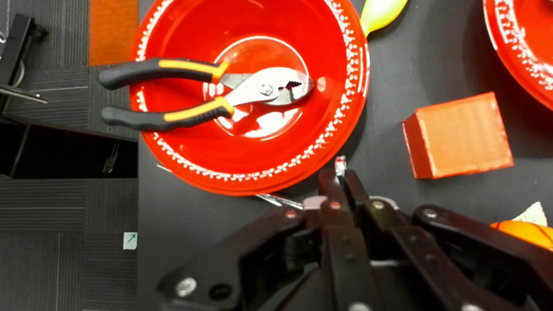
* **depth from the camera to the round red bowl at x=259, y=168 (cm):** 22.4
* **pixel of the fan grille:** fan grille not visible
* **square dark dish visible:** false
